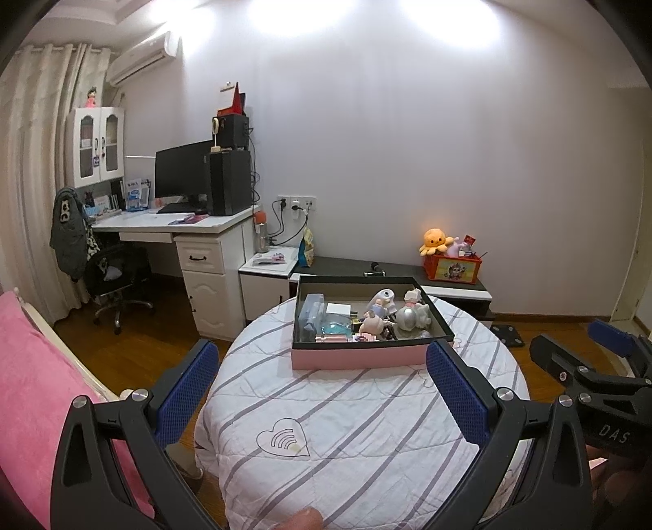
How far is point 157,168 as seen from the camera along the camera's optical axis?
1.45 m

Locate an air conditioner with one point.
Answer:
(141, 61)

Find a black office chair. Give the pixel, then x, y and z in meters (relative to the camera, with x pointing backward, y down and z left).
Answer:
[116,281], at (-1.308, 0.093, 1.398)

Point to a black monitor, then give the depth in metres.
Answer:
(181,171), 1.430 metres

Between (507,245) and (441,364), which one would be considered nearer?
(441,364)

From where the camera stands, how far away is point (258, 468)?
8.83 inches

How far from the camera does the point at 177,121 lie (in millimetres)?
1443

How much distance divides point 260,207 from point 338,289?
3.853ft

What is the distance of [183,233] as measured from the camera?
117.9 cm

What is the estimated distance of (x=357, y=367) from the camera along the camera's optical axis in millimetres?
391

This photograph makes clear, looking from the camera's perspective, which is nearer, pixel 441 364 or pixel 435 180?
pixel 441 364

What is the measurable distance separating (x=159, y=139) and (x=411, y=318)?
2.14 metres

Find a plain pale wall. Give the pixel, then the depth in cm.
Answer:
(408, 143), 129.2 cm

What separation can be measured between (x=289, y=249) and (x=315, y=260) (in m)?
0.18

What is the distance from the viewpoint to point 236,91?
111.0 cm

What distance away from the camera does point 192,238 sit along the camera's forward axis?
3.830ft

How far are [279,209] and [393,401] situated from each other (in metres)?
1.44

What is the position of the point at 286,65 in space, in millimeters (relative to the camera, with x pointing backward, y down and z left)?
(-1200, -1284, 212)

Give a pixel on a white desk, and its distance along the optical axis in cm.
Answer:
[179, 228], 116.0 cm

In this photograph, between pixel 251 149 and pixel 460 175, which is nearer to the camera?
pixel 460 175

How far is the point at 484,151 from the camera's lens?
3.938 feet

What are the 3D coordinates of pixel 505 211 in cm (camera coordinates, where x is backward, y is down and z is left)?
(-131.3, -38.1, -123.5)
